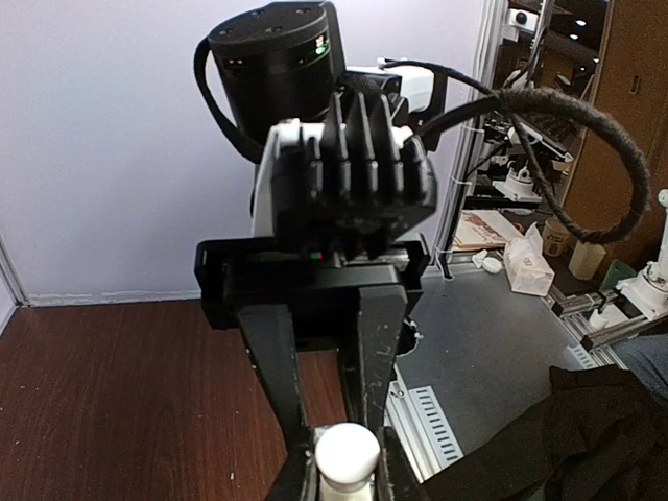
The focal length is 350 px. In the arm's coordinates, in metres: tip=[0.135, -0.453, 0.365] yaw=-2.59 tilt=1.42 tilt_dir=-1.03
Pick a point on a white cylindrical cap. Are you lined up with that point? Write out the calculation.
White cylindrical cap: pixel (347, 449)
Spot straight below the gripper: (347, 443)
Offset right in the picture ≈ 0.000 m
Offset up in the picture ≈ -0.010 m
Picture right, in the arm's axes = (cos(yaw), sin(yaw)) = (cos(-2.59), sin(-2.59)) = (-0.852, -0.524)
Picture up, in the arm's axes = (-sin(yaw), cos(yaw)) = (0.524, -0.852)
Move = offset right * picture right + offset up * picture up = 0.000 * (-0.852, -0.524) + (-0.010) * (0.524, -0.852) = (-0.005, 0.009) m
New position = tip + move = (0.135, -0.453) + (-0.005, 0.009) = (0.130, -0.444) m
Distance to move = sqrt((-0.005)^2 + 0.009^2) = 0.010 m
Lined up (within 0.02 m)? 0.010 < 0.02, so yes
